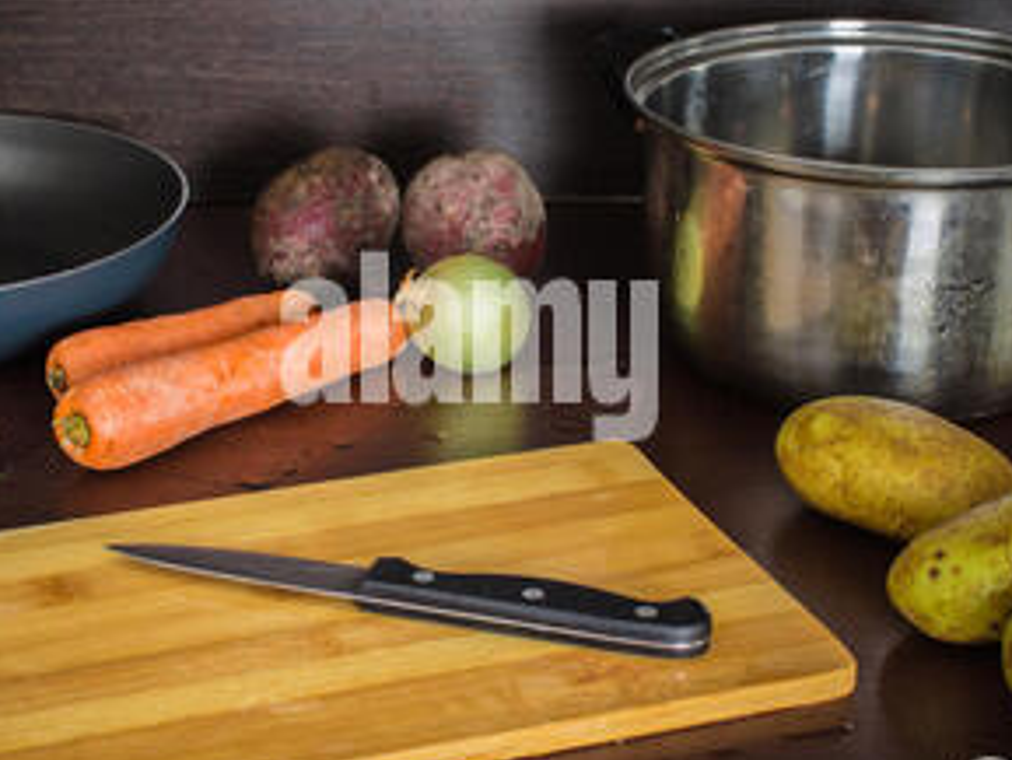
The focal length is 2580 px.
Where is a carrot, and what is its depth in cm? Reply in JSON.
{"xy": [218, 383], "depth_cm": 108.3}
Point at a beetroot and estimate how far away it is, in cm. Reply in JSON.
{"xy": [474, 211], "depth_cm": 119.9}
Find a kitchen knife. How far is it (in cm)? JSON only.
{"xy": [460, 600], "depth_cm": 93.4}
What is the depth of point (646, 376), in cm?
114.8
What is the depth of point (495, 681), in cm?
90.8
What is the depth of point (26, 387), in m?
1.131
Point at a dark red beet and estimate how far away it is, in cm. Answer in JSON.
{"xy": [323, 215], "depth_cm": 120.4}
